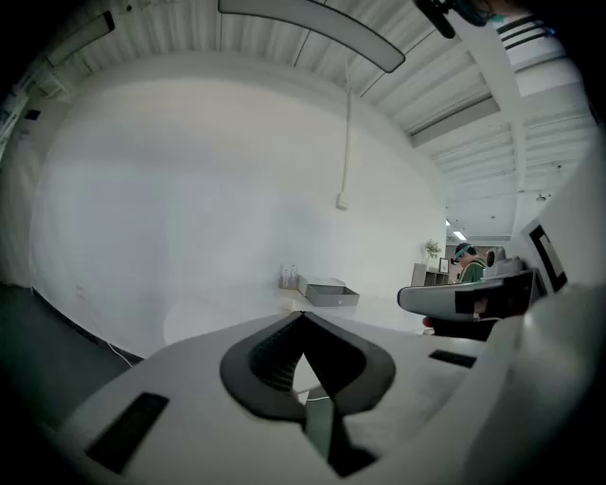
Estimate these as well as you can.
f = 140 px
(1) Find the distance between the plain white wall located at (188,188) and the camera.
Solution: 59.7 centimeters
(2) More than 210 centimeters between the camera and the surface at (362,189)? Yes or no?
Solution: no
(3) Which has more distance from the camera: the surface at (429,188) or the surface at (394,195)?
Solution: the surface at (429,188)
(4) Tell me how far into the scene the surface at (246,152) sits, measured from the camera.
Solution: 69.4 centimeters
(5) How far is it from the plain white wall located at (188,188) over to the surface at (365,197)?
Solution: 112.4 centimeters
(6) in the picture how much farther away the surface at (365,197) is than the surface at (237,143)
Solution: 31.2 centimeters
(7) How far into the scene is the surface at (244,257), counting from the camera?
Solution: 71.1 centimeters
